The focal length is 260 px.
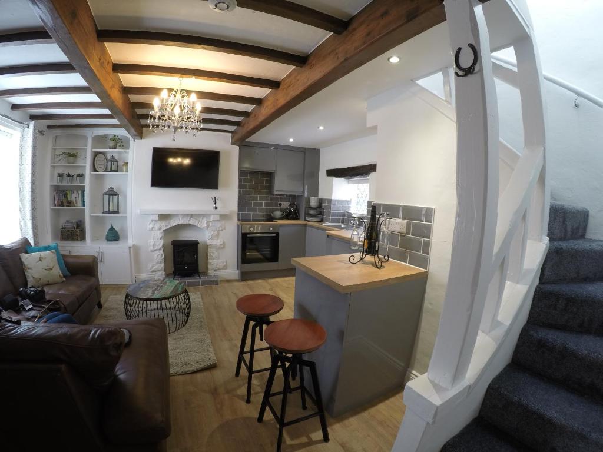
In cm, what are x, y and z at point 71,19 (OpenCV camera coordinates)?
(-111, -100, 128)

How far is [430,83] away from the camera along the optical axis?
7.08 feet

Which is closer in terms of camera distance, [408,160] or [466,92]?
[466,92]

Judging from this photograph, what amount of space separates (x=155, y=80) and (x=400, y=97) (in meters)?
2.13

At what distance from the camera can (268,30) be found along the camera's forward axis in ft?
5.13

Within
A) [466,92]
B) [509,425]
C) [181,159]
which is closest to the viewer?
[466,92]

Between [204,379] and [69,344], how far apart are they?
53.2 inches

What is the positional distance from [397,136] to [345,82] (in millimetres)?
611

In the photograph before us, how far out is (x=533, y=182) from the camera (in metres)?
1.07

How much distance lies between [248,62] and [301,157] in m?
2.97

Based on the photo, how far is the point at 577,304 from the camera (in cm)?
116

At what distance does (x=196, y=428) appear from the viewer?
65.1 inches

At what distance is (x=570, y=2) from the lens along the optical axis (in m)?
1.65

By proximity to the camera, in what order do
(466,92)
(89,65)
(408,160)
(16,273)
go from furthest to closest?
(16,273)
(408,160)
(89,65)
(466,92)

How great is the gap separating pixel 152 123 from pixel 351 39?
2.02m

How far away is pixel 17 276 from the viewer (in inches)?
100.0

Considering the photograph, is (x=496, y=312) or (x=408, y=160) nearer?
(x=496, y=312)

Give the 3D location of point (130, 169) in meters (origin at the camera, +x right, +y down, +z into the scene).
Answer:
(-2.62, -0.86, 4.06)

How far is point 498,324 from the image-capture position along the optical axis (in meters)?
1.06

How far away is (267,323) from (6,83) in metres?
3.28

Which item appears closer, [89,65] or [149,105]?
[89,65]

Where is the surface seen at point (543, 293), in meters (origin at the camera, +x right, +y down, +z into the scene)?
(1.11, 0.31, 1.22)

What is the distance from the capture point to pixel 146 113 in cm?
337
